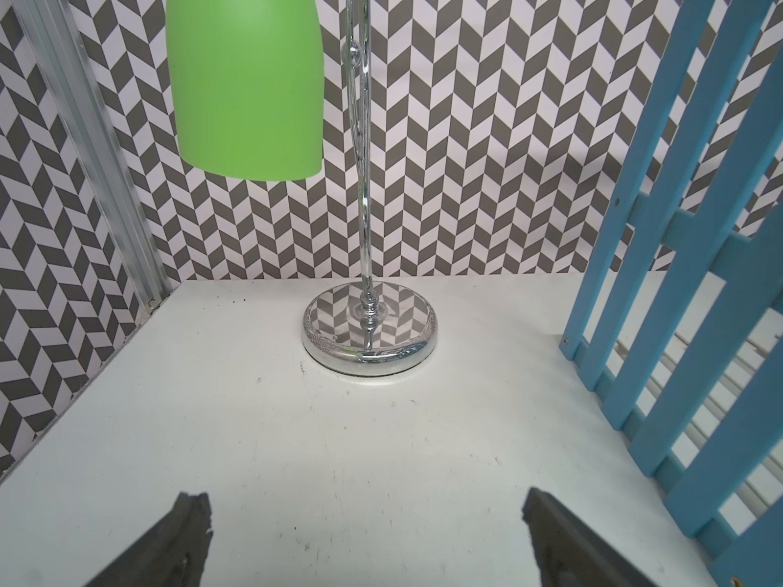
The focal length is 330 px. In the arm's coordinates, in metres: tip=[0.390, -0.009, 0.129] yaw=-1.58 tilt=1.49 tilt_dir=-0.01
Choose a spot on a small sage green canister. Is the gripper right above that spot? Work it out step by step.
Small sage green canister: at (242, 47)
Where the gripper would land: below the image
Offset right in the image ≈ -0.046 m
Offset up in the image ≈ 0.127 m
Image right, in the arm's axes = (cos(yaw), sin(yaw)) = (cos(-1.58), sin(-1.58)) = (-0.009, -1.000)
Image up, in the arm's axes = (-sin(yaw), cos(yaw)) = (1.000, -0.009)
Move = offset right * image right + offset up * image up = -0.046 * (-0.009, -1.000) + 0.127 * (1.000, -0.009) = (0.127, 0.045) m
Goal = tip + move = (0.390, -0.009) + (0.127, 0.045) = (0.517, 0.036) m
Length of the move = sqrt(0.127^2 + 0.045^2) = 0.135 m
Lined up (within 0.02 m)? 0.135 >= 0.02, so no
